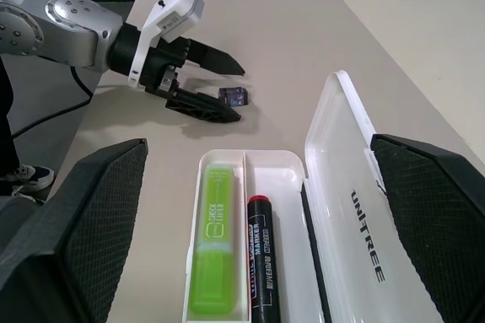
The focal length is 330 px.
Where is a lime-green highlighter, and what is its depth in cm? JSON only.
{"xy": [212, 272], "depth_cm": 20.2}
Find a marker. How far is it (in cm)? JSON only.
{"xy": [263, 270], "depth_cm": 20.1}
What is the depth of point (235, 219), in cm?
23.9
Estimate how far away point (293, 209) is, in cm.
25.3
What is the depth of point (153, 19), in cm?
27.3
